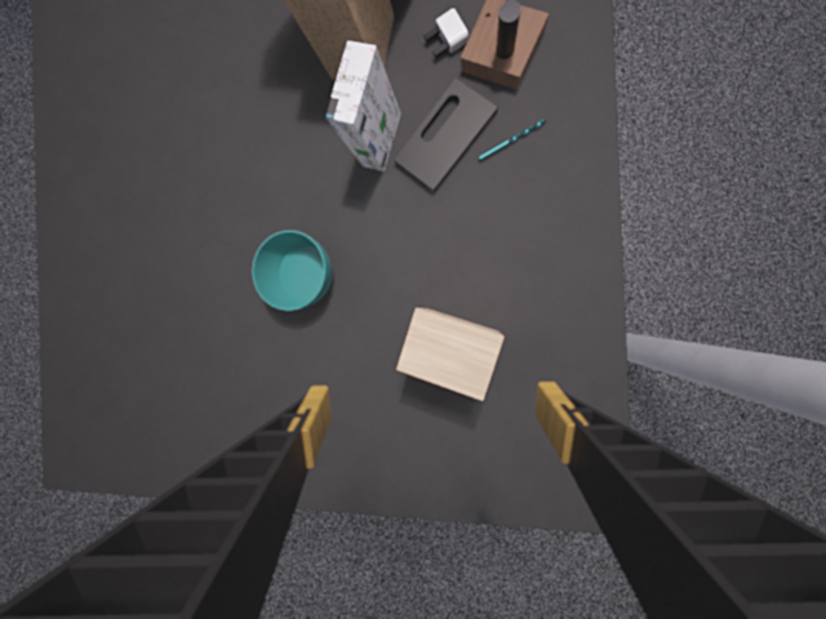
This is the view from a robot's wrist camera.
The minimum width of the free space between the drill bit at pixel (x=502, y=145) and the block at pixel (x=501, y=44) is 46 millimeters.
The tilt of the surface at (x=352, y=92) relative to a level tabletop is 1°.
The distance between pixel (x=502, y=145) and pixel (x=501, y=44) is 92 millimeters.
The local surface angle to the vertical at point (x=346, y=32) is 0°.
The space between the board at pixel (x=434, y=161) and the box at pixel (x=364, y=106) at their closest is 11 millimeters.
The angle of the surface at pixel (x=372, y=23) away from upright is 0°.
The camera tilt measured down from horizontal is 80°.
